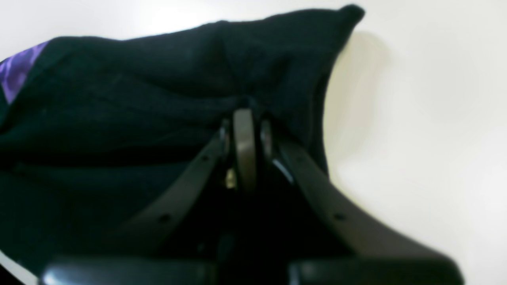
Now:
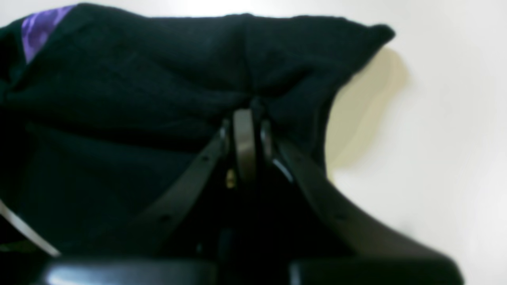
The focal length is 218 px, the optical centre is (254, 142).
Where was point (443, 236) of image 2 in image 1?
hidden
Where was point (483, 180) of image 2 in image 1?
[361, 160]
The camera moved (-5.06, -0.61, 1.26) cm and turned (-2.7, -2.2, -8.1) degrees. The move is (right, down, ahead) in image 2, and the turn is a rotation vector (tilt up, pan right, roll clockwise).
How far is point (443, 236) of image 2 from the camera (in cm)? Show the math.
Match in image 1: hidden, so can't triangulate
Estimated depth ≈ 10.9 cm
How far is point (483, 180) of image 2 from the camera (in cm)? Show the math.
Match in image 1: (361, 160)
Lens distortion: small
With the camera's turn undone = (361, 160) rotated by (2.7, 2.2, 8.1) degrees = (368, 166)
Shift in x = 368 - 483 = -115 px
Pixels from centre = 368 - 254 = 114 px
Depth = (focal length · move right - pixels from centre · move ahead) / shift = (218 · (-5.06) - 114 · 1.26) / (-115) = (-1103.08 - 143.64) / (-115) = -1246.72 / (-115) = 10.8 cm
